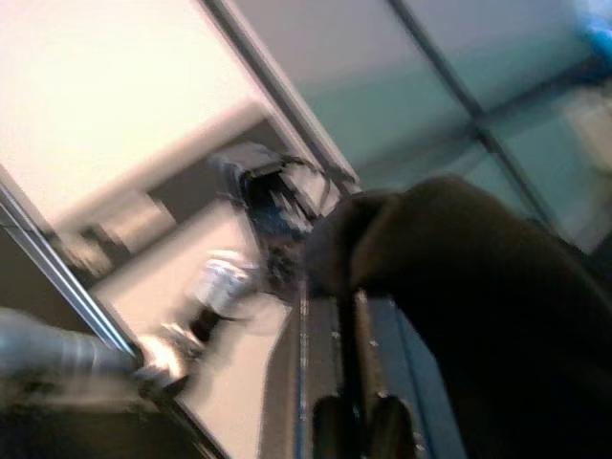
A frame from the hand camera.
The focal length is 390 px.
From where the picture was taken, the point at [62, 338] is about 36 cm away.
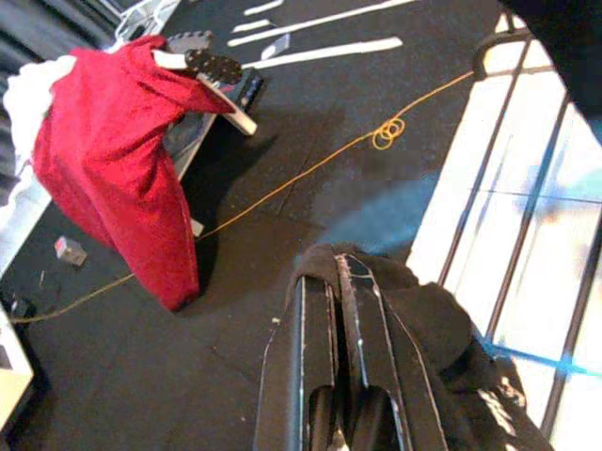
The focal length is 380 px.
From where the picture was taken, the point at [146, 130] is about 104 cm away.
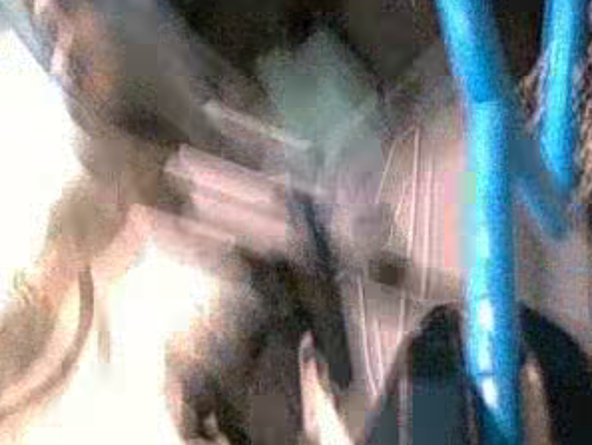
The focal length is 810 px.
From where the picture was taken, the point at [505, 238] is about 9 cm away.
